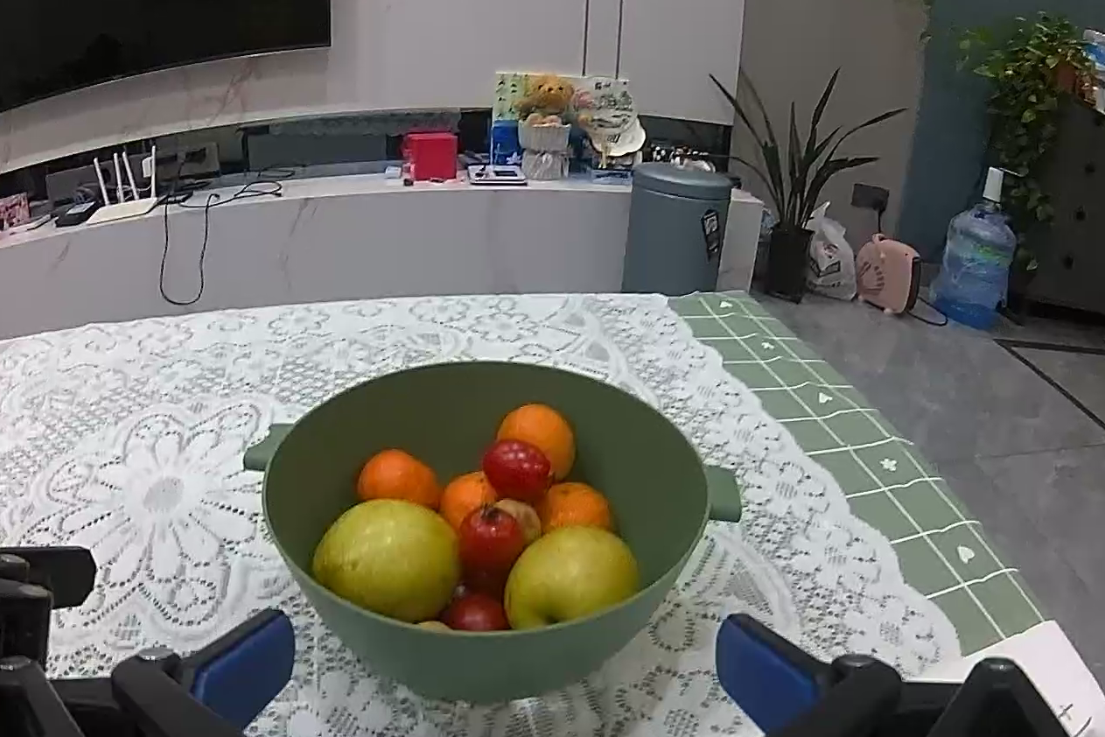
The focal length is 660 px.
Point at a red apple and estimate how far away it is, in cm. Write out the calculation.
Position in the image: (514, 466)
Opposite edges: (482, 461), (551, 478)
Size in the image = √((551 - 482)² + (478 - 461)²) = 71 px
True size ≈ 3.6 cm
Depth = focal length × true size / size in the image = 660 × 3.6 / 71 = 33.5 cm
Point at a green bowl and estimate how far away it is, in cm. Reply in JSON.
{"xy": [441, 415], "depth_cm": 36.8}
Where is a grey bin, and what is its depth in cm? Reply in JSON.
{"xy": [680, 206], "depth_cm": 142.3}
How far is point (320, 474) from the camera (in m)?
0.322
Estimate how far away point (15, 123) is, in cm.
137.4
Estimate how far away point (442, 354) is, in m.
0.556
